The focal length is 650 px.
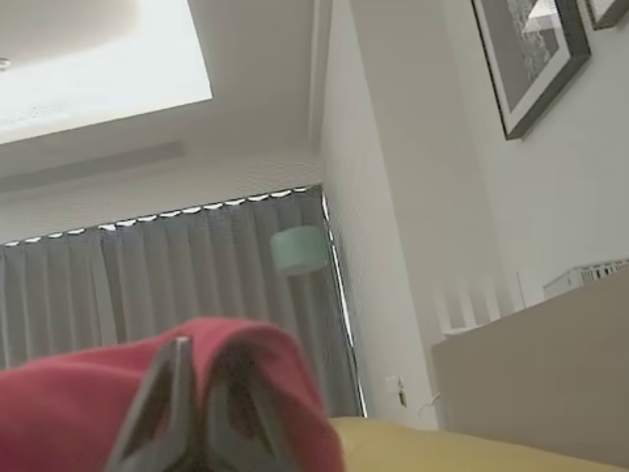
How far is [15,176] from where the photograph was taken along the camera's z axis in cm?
371.0

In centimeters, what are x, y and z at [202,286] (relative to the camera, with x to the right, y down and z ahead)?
(-69.5, 31.0, 396.7)

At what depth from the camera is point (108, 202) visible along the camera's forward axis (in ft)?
13.238

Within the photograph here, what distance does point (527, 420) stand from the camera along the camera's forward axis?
1.225 m

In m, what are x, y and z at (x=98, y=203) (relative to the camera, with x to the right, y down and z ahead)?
(-1.379, -0.216, 4.033)

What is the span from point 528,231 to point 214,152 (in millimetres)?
2592

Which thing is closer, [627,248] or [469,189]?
[627,248]

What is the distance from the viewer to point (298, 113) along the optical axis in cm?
375.5

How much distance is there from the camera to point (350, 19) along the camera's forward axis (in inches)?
89.50

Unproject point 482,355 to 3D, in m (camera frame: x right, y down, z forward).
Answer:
(0.354, 0.260, 1.448)

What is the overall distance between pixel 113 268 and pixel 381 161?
2395 millimetres

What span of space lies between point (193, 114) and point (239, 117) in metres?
0.276

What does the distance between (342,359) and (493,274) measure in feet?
6.581

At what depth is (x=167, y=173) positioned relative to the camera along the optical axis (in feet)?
13.456

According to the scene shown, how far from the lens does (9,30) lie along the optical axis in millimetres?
2793

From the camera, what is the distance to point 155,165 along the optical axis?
13.292ft

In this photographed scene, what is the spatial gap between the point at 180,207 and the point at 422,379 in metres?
2.414

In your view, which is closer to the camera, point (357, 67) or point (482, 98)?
point (482, 98)

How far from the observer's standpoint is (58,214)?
4.004 metres

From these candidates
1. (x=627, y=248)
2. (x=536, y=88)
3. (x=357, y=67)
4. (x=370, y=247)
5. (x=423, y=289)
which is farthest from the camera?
(x=370, y=247)

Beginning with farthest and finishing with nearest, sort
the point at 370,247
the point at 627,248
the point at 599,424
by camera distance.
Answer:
1. the point at 370,247
2. the point at 627,248
3. the point at 599,424

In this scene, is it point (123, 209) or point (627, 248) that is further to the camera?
point (123, 209)

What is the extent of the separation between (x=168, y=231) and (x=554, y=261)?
9.279 feet
